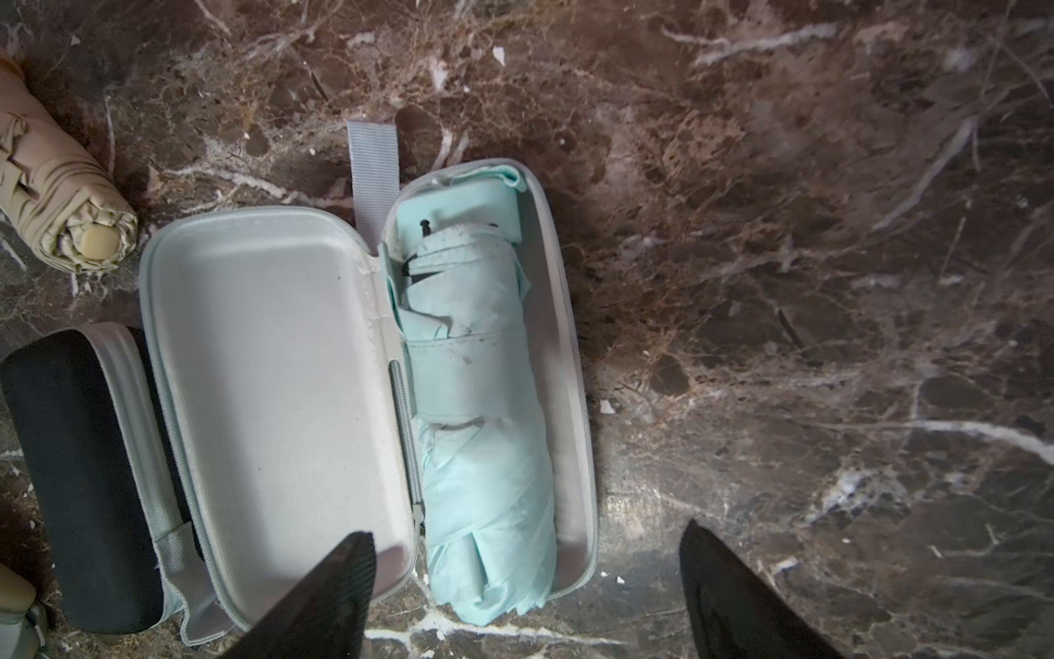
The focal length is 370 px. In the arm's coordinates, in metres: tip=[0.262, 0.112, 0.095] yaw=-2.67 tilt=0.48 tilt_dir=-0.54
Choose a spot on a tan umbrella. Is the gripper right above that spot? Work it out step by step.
Tan umbrella: pixel (82, 229)
Spot straight below the gripper: (567, 451)
Offset right in the picture ≈ -0.276 m
Offset up in the picture ≈ 0.101 m
Picture right, in the arm's axes = (cos(yaw), sin(yaw)) = (cos(-2.67), sin(-2.67)) = (-0.891, -0.454)
Picture up, in the arm's axes = (-sin(yaw), cos(yaw)) = (0.454, -0.891)
Move = offset right * picture right + offset up * picture up = -0.276 * (-0.891, -0.454) + 0.101 * (0.454, -0.891) = (0.292, 0.035) m
New position = tip + move = (0.262, 0.112) + (0.292, 0.035) = (0.554, 0.147) m
Length of the move = sqrt(0.292^2 + 0.035^2) = 0.294 m
Lined up (within 0.02 m)? 0.294 >= 0.02, so no
